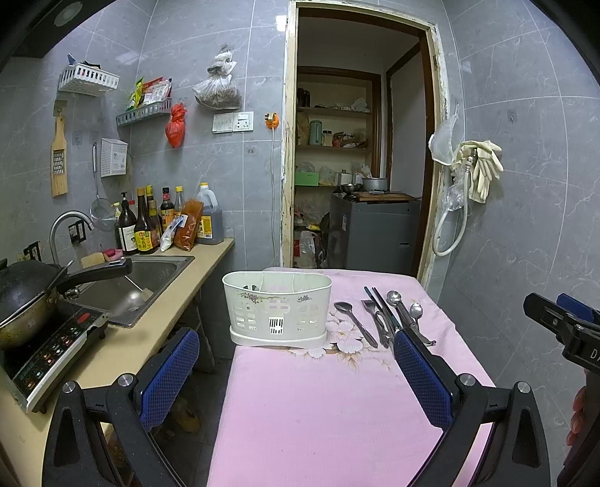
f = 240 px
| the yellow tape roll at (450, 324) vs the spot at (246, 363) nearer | Not in the image |
